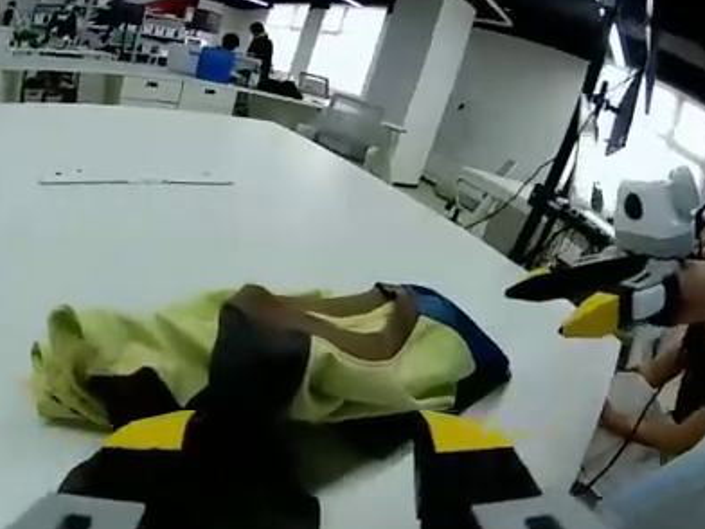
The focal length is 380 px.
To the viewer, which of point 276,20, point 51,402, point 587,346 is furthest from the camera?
point 276,20

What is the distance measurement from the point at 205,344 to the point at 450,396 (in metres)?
0.177

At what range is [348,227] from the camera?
533mm

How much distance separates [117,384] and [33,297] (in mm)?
129

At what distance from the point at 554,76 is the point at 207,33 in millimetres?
4670

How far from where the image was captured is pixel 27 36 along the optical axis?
8.819 feet

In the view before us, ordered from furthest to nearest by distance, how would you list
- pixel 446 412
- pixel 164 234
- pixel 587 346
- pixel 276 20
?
pixel 276 20 > pixel 587 346 > pixel 164 234 > pixel 446 412

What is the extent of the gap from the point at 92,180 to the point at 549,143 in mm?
4923

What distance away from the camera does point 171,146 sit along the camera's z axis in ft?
2.009

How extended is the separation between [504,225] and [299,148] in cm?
181.3

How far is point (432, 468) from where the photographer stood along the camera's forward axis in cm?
8.5

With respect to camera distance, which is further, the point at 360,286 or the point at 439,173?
the point at 439,173

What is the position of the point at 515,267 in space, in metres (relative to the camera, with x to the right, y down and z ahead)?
(0.307, 0.006, 0.668)

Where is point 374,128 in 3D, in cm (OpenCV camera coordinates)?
(19.3, -105.7, 284.1)

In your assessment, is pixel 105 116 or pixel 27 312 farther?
pixel 105 116

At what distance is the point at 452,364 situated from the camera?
0.259 m

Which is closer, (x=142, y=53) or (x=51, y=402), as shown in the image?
(x=51, y=402)

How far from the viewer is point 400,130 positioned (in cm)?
365.6

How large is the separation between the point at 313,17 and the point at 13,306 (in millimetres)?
6757

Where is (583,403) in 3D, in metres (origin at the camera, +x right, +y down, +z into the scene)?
(0.255, 0.149, 0.335)

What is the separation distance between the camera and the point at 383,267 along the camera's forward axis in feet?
1.509

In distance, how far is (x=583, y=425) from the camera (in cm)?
30.1

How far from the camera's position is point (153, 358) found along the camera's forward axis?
177 mm
